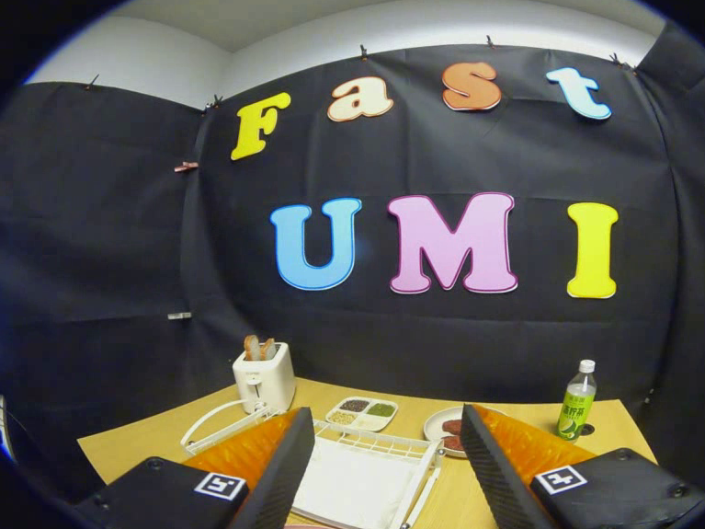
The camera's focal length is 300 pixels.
Which object lies further away from the lens, the small dish at <444, 427> or the green bottle at <576, 401>?
The small dish
Which object lies further away from the lens, the surface at <491, 304> or the white dish rack at <368, 485>?
The surface at <491, 304>
Which object lies further away from the lens, the divided tray at <362, 414> or the surface at <491, 277>?
The surface at <491, 277>
Which object lies further away from the lens, the toaster at <264, 375> or the surface at <440, 151>?
The surface at <440, 151>
Which object lies further away from the lens, the surface at <555, 416> or the surface at <548, 393>?
The surface at <548, 393>
